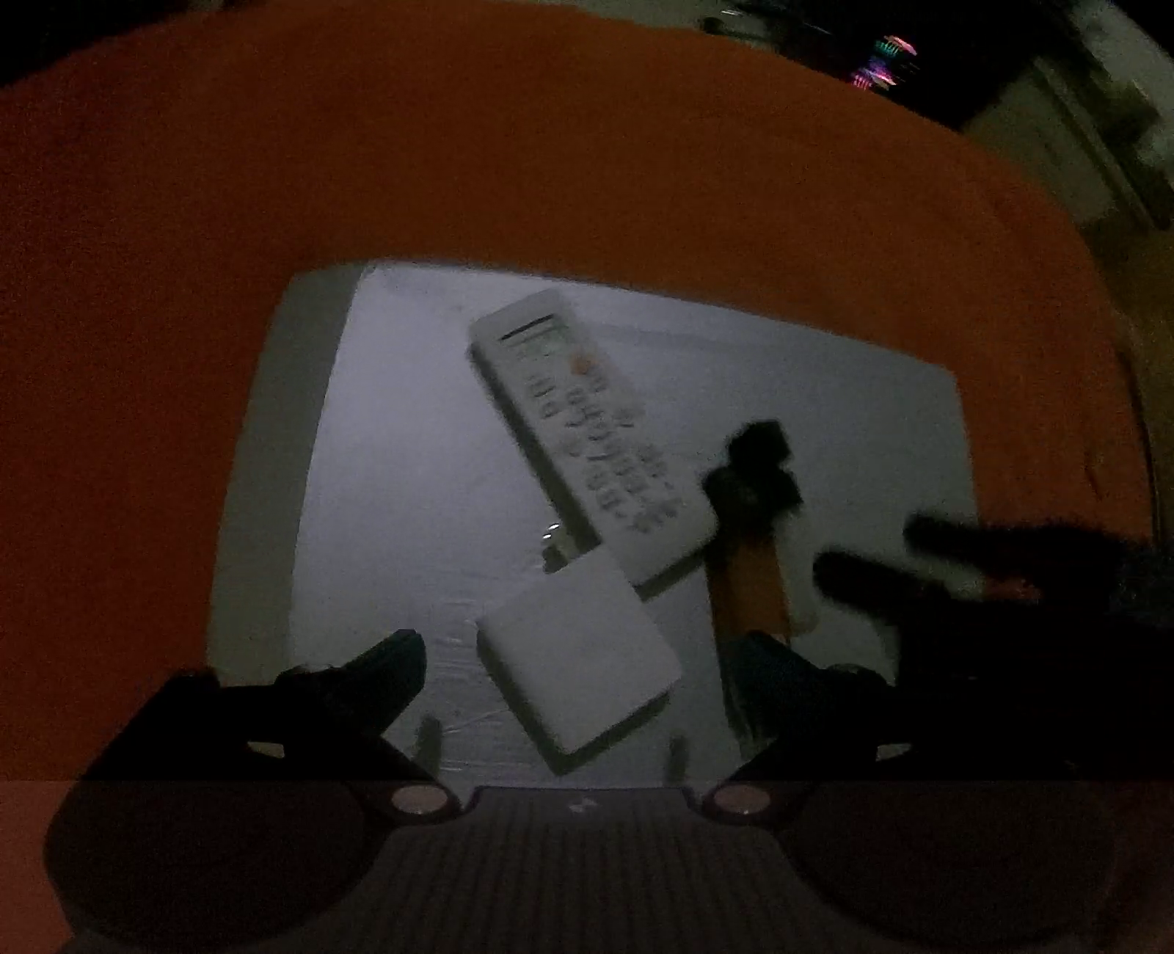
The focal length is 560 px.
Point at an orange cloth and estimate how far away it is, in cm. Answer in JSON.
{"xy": [185, 164], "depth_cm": 24.3}
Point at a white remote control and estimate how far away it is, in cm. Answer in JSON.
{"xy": [642, 501], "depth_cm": 21.3}
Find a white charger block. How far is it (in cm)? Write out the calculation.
Position in the image: (580, 647)
Edge pixels: (538, 583), (625, 718)
Apparent span = sqrt((625 - 538)^2 + (718 - 583)^2) = 161 px
Actual span: about 5.8 cm
Depth = focal length * actual span / apparent span = 560 * 5.8 / 161 = 20.2 cm
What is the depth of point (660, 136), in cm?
32.3
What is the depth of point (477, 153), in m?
0.287
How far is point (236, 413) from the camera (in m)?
0.225
